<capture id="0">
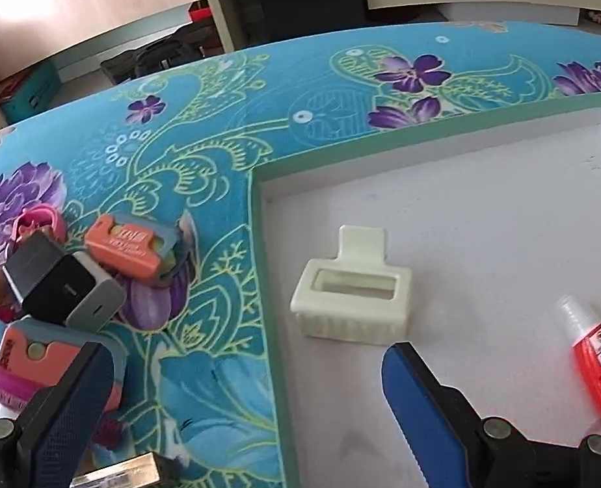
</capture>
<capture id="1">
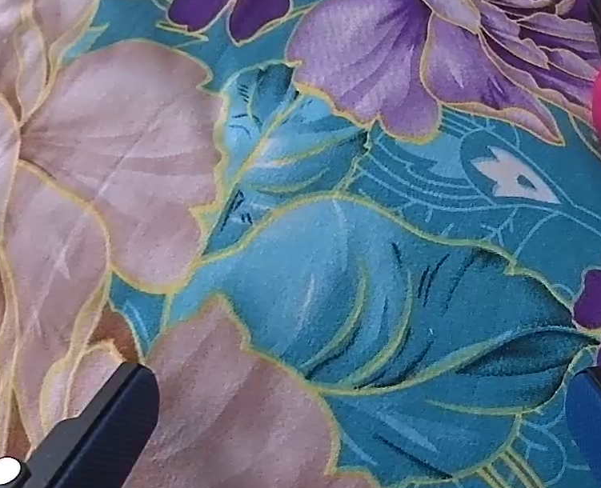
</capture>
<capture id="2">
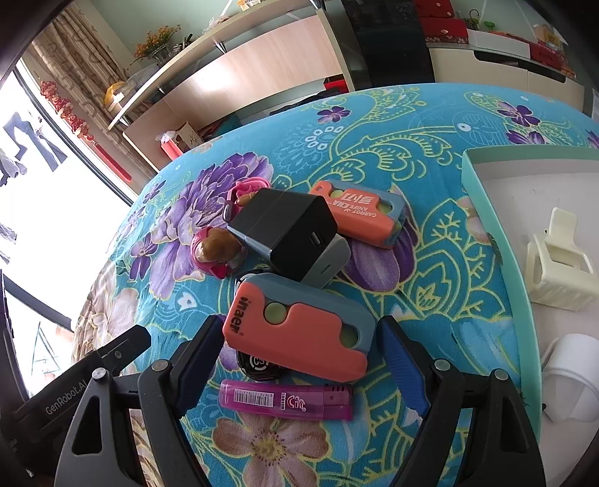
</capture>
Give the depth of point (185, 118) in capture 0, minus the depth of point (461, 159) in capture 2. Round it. 18 cm
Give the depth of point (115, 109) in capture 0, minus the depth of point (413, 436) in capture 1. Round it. 24 cm
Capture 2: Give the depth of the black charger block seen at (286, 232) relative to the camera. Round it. 11 cm
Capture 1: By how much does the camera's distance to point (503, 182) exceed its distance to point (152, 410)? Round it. 3 cm
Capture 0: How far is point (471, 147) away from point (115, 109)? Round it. 33 cm
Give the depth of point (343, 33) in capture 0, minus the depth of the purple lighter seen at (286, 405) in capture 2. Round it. 27 cm
